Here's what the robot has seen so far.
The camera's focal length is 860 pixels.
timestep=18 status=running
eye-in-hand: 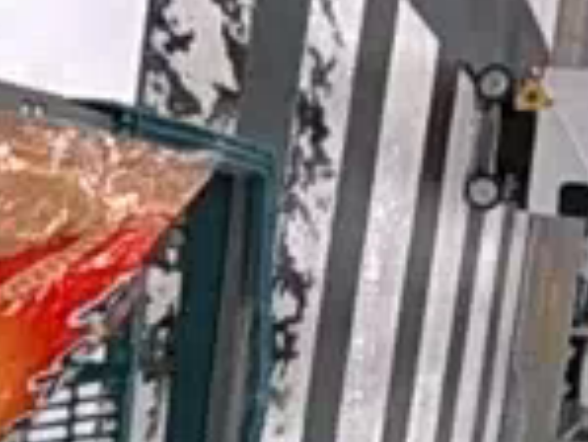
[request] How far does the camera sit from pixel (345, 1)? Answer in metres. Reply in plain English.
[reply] The distance from the camera to pixel (345, 1) is 2.72 metres.
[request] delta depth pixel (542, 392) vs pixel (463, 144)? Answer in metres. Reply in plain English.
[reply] The camera's distance to pixel (542, 392) is greater than its distance to pixel (463, 144) by 2.72 metres.
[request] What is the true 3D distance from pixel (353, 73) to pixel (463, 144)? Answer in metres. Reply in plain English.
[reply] Taking depth into account, pixel (353, 73) and pixel (463, 144) are 1.55 metres apart.
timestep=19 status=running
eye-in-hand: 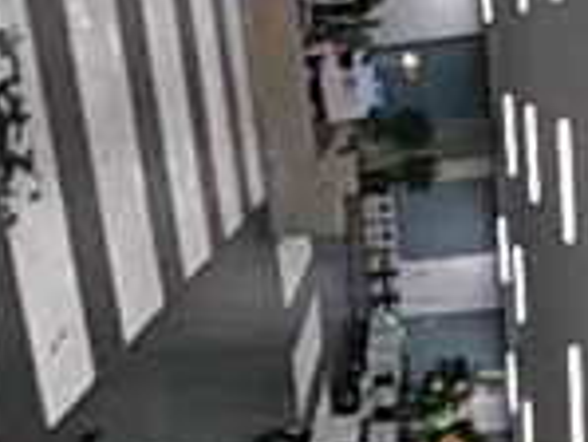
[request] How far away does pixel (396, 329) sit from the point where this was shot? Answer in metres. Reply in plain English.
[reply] Pixel (396, 329) appears at a camera distance of 12.65 metres.
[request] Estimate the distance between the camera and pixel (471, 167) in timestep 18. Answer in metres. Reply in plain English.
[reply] In camera coordinates, pixel (471, 167) in timestep 18 has a depth of 4.42 metres.
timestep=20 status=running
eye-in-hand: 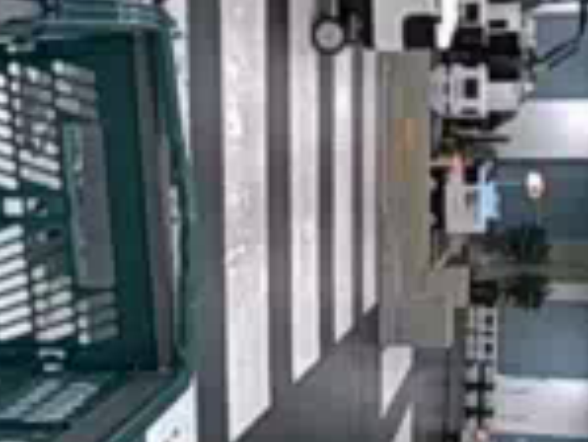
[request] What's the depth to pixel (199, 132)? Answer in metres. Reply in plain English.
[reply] The estimated depth of pixel (199, 132) from the camera is 2.95 metres.
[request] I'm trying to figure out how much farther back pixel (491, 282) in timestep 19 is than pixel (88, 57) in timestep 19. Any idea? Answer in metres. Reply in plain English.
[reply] The offset in depth of pixel (491, 282) in timestep 19 relative to pixel (88, 57) in timestep 19 is 11.06 metres.
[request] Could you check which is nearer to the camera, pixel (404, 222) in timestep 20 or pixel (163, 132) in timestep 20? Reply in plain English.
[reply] When pixel (404, 222) in timestep 20 and pixel (163, 132) in timestep 20 are compared by distance to the camera, the closer is pixel (163, 132) in timestep 20.
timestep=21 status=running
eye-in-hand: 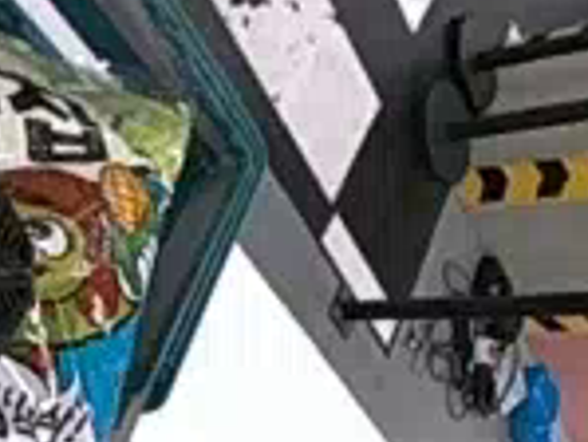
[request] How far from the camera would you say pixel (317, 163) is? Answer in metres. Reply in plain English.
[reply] From where the picture was taken, pixel (317, 163) is about 2.08 metres away.
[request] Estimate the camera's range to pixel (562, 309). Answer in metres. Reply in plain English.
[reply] The camera sees pixel (562, 309) at a depth of 1.79 metres.
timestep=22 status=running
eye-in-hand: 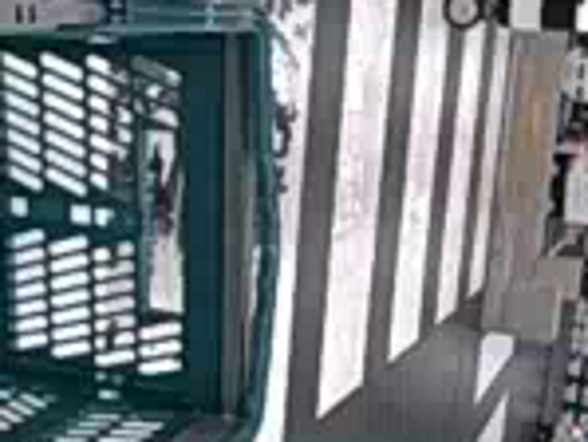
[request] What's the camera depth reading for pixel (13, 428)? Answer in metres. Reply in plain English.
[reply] Measured from the camera, pixel (13, 428) is 0.39 metres away.
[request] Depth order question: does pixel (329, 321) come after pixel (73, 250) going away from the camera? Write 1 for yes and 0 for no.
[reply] 1
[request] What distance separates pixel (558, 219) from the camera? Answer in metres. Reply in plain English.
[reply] Pixel (558, 219) has a depth from the camera of 9.10 metres.
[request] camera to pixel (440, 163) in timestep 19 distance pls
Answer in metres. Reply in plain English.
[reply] The distance between the lens and pixel (440, 163) in timestep 19 is 14.12 metres.
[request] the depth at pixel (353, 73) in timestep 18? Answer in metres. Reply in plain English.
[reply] The estimated depth of pixel (353, 73) in timestep 18 from the camera is 2.85 metres.
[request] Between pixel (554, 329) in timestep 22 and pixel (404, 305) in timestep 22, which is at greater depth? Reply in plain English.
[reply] When pixel (554, 329) in timestep 22 and pixel (404, 305) in timestep 22 are compared by camera distance, the farther is pixel (554, 329) in timestep 22.
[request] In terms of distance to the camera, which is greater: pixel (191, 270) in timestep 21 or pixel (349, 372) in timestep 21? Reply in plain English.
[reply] Of pixel (191, 270) in timestep 21 and pixel (349, 372) in timestep 21, the one with the larger depth is pixel (349, 372) in timestep 21.
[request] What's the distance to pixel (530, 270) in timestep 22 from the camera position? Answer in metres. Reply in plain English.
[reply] As far as I can tell, pixel (530, 270) in timestep 22 is 7.37 metres from the camera.
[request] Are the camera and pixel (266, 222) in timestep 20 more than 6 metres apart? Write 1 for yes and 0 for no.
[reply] 0
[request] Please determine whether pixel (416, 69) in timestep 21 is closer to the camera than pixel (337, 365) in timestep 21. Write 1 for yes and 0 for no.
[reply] 0
